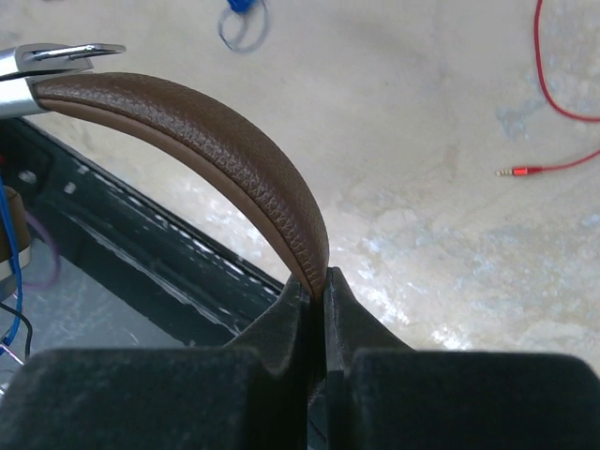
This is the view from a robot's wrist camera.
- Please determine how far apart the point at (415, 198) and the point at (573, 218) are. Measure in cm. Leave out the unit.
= 14.0
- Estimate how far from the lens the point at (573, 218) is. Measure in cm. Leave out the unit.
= 35.0
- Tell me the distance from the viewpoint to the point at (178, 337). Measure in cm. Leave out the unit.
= 46.2
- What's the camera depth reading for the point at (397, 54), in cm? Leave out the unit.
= 37.7
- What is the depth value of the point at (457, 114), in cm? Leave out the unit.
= 36.8
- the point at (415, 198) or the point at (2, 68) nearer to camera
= point at (2, 68)
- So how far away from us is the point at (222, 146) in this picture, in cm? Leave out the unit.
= 10.6
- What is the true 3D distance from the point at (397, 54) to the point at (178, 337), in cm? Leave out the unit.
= 37.5
